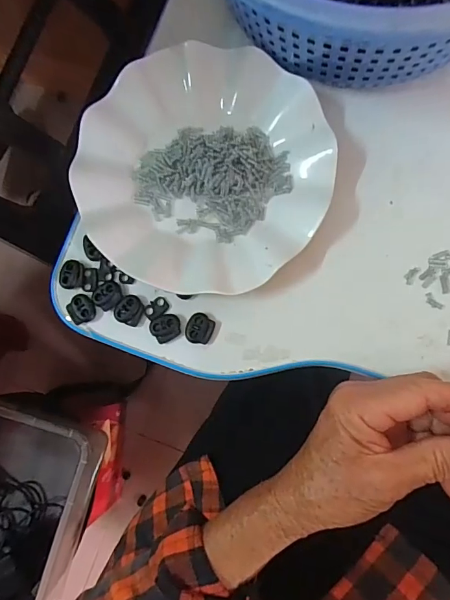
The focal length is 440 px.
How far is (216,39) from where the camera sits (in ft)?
1.167

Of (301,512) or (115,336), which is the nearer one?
(301,512)

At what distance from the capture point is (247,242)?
0.306m

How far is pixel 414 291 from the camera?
0.989 ft

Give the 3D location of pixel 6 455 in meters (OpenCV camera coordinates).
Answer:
(-0.321, 0.228, 0.638)

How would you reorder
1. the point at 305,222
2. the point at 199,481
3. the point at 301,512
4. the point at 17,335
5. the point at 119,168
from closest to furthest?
1. the point at 301,512
2. the point at 305,222
3. the point at 119,168
4. the point at 199,481
5. the point at 17,335

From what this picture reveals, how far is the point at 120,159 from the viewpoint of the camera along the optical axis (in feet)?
1.074

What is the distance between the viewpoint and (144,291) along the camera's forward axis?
0.318 metres

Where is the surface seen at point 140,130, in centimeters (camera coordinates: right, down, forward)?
(-6.5, -12.9, 33.2)

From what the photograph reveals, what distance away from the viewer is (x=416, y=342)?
296mm

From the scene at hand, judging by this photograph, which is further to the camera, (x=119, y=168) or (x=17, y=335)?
(x=17, y=335)

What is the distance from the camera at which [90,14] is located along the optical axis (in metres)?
0.477

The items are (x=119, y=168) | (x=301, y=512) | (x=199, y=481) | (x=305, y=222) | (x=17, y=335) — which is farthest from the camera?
(x=17, y=335)

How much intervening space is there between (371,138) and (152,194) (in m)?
0.169

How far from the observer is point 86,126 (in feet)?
1.049

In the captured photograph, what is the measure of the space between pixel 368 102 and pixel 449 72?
0.065 metres

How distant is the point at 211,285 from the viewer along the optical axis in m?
0.294

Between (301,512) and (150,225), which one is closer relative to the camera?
(301,512)

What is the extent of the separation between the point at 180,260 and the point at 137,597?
22.8 centimetres

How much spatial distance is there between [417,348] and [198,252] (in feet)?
0.538

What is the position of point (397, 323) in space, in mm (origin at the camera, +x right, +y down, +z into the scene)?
(118, 16, 298)

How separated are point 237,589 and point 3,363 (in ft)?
2.432

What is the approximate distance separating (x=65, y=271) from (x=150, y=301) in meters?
0.068
